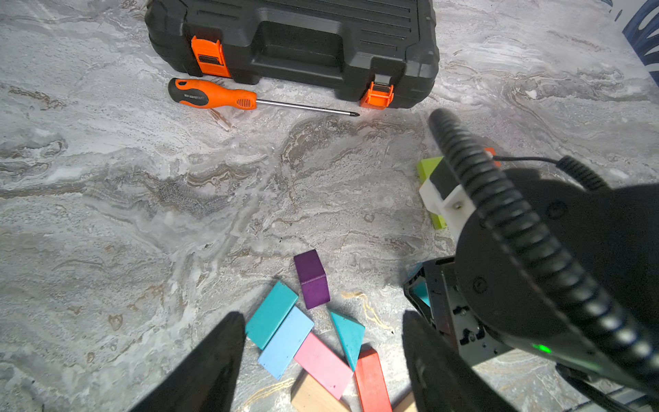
### distance from camera to the orange-handled screwdriver at pixel 213,95?
(A) 30 cm
(B) 49 cm
(C) 19 cm
(A)

### Is the spot at 161,325 nearer to the camera than the spot at 205,397, or the other way round?
(A) the spot at 161,325
(B) the spot at 205,397
(B)

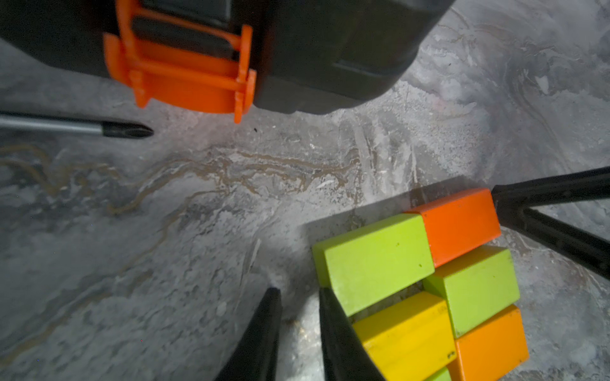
### distance from camera to the lime brick at pixel 376,260?
(A) 5 cm
(B) 10 cm
(B)

### Is the spot at 398,217 nearer to the camera than the spot at 172,345, or the other way round?
(A) the spot at 398,217
(B) the spot at 172,345
(B)

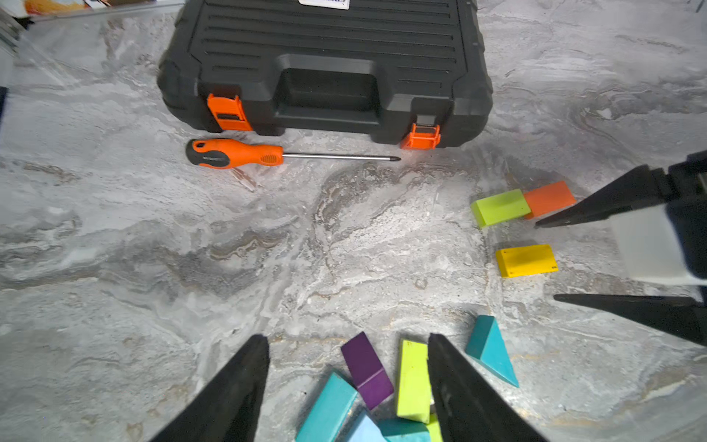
### distance from camera to the spot at 442,418?
(A) 12 cm
(B) 4 cm
(C) 8 cm
(D) 6 cm
(C)

